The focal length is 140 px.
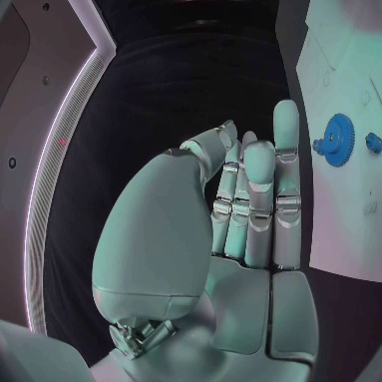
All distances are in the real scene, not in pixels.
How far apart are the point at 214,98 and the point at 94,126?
923mm

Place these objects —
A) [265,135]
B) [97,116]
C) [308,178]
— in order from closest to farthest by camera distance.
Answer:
1. [308,178]
2. [265,135]
3. [97,116]

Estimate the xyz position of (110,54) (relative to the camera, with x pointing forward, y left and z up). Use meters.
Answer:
(1.046, 0.908, 1.182)

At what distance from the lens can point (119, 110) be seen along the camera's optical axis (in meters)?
0.821

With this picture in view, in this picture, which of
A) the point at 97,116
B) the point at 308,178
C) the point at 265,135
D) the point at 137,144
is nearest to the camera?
the point at 308,178

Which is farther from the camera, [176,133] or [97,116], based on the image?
[97,116]

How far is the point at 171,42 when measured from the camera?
86.2 cm

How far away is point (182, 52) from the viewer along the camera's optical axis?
2.627ft

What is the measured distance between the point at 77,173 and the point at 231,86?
1166 mm

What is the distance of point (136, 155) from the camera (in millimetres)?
710

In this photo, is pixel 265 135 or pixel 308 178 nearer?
pixel 308 178

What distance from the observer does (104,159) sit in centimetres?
76.7

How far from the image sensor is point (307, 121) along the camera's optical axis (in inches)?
7.52

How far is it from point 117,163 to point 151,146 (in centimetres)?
24.2

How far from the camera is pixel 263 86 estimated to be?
614mm

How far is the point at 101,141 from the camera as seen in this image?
809mm

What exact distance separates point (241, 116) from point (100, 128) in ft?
3.162

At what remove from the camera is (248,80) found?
0.643 meters

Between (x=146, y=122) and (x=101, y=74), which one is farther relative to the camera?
(x=101, y=74)

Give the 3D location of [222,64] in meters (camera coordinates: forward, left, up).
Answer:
(0.702, -0.193, 0.646)

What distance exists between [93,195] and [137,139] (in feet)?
1.338

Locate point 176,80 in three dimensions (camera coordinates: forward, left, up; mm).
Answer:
(753, 102, 565)

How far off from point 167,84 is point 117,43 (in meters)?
1.067
